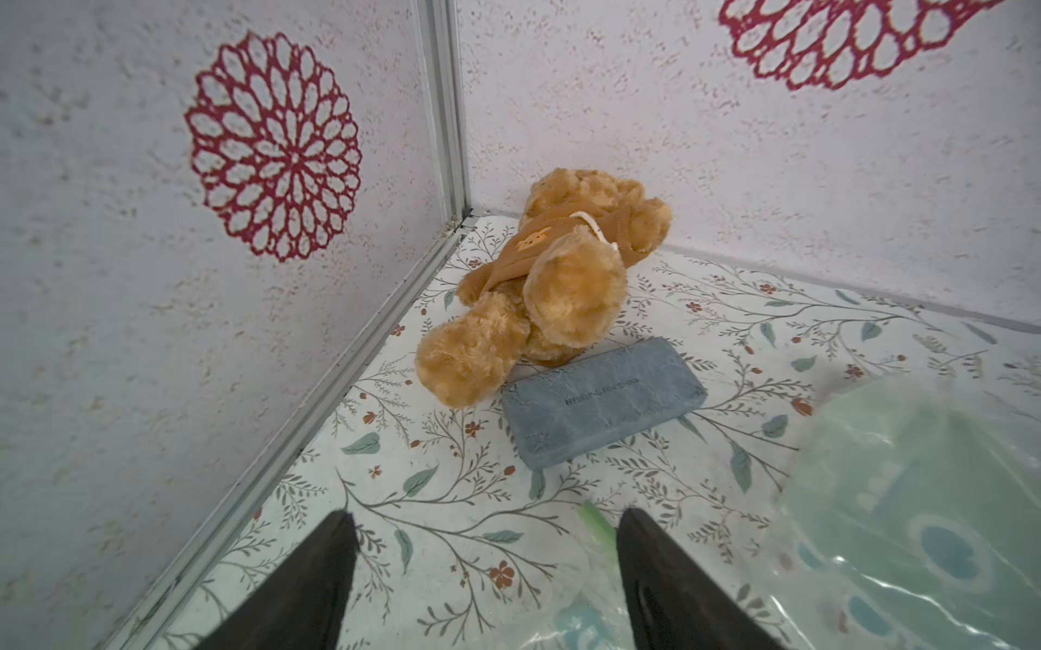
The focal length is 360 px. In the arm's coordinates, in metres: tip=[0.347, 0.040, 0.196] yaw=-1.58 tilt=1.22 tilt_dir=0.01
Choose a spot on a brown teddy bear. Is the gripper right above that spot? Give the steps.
Brown teddy bear: pixel (544, 296)
Going straight down, the gripper lands at: (512, 621)
Error right in the image ≈ 0.026 m
Error up in the image ≈ 0.126 m
Image right, in the arm's axes = (cos(yaw), sin(yaw)) = (cos(-1.58), sin(-1.58)) = (-0.009, -1.000)
Image up, in the arm's axes = (-sin(yaw), cos(yaw)) = (1.000, -0.009)
Move = error right · image right + error up · image up = 0.026 · (-0.009, -1.000) + 0.126 · (1.000, -0.009) = (0.126, -0.027) m
New position = tip + move = (0.347, 0.040) + (0.126, -0.027) = (0.473, 0.013) m
Length of the move = √(0.126² + (-0.027)²) = 0.129 m
Lined up (within 0.02 m)? 0.129 ≥ 0.02, so no
